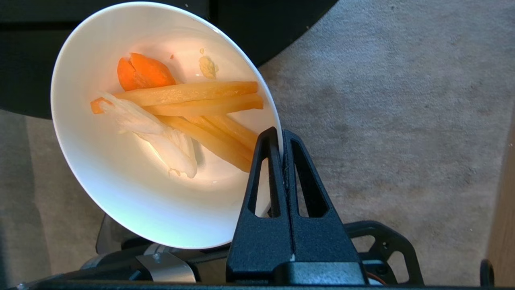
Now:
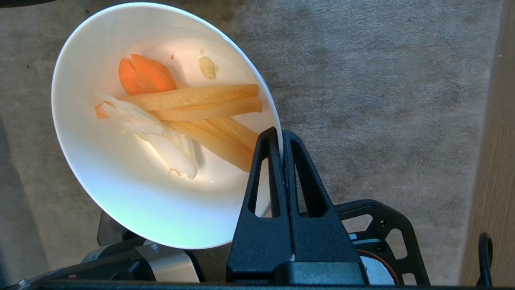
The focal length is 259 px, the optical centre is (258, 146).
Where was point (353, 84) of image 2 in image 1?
[371, 160]
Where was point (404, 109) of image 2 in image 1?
[418, 186]
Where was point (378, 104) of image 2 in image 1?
[393, 179]
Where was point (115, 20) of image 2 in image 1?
on the gripper
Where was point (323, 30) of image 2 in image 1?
[345, 108]
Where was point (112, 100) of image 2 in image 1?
moved
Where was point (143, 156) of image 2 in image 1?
moved
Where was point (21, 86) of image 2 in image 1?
[54, 133]
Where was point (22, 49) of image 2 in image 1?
hidden
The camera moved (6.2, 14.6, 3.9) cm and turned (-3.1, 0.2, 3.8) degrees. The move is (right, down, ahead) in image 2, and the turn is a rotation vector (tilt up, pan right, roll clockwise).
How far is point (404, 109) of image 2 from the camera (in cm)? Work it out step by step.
In image 1: (418, 186)
Lens distortion: small
Without the rotation = (418, 186) rotated by (3.1, -0.2, -3.8) degrees = (418, 161)
Parallax in y = 161 - 109 = 52 px
Pixels from centre = 161 - 146 = 15 px
Depth = (focal length · move down - pixels from centre · move ahead) / parallax = (259 · 14.6 - 15 · 3.9) / 52 = (3781.4 - 58.5) / 52 = 3722.9 / 52 = 71.6 cm
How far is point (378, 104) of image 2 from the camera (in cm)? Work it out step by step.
In image 1: (393, 179)
Lens distortion: small
Without the rotation = (393, 179) rotated by (3.1, -0.2, -3.8) degrees = (393, 156)
Parallax in y = 156 - 104 = 52 px
Pixels from centre = 156 - 146 = 10 px
Depth = (focal length · move down - pixels from centre · move ahead) / parallax = (259 · 14.6 - 10 · 3.9) / 52 = (3781.4 - 39) / 52 = 3742.4 / 52 = 72.0 cm
